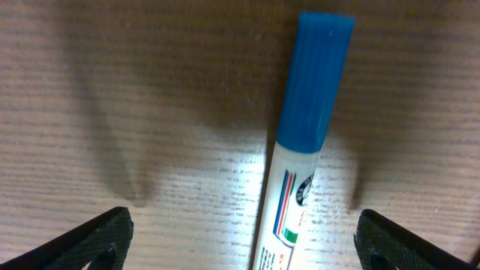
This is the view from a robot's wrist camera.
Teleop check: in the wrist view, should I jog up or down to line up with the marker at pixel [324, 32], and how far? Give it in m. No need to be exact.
0.07 m up
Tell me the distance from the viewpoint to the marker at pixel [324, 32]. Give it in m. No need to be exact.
0.06 m
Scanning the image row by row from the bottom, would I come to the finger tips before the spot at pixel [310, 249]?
Nope
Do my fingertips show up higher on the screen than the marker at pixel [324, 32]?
Nope
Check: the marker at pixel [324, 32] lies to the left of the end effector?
Nope
